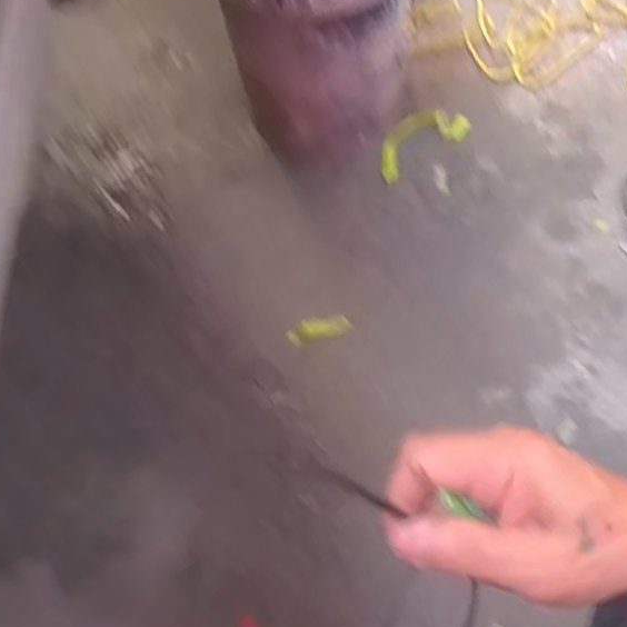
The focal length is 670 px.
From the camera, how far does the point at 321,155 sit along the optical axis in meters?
1.110

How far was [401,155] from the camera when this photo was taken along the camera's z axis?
3.603 feet

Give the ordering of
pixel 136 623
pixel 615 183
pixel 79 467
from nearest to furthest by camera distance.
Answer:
pixel 136 623 < pixel 79 467 < pixel 615 183

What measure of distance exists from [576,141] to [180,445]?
2.506 ft

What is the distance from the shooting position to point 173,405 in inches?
36.97

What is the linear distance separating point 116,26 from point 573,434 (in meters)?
1.089

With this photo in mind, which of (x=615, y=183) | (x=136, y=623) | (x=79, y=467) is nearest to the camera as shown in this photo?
(x=136, y=623)

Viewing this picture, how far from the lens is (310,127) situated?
1.080m

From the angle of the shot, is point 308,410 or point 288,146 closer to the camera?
point 308,410

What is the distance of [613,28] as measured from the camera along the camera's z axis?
1237 mm

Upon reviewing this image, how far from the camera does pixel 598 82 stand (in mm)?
1141

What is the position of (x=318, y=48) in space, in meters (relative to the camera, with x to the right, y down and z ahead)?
(0.012, -0.341, 0.963)

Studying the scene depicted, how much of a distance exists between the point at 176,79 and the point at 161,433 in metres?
0.663

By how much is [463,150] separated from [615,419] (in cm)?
50.9

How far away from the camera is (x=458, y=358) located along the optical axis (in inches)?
34.96

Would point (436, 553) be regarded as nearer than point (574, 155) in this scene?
Yes

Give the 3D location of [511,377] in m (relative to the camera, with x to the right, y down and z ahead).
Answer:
(0.257, 0.083, 0.848)

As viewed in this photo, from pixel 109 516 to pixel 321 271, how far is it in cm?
44.2

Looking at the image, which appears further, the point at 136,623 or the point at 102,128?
the point at 102,128

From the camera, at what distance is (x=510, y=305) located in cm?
93.2

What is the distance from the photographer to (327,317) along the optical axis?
3.122 ft

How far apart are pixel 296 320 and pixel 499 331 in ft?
0.922

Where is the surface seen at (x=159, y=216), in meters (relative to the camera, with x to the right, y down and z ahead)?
(-0.226, -0.138, 1.072)
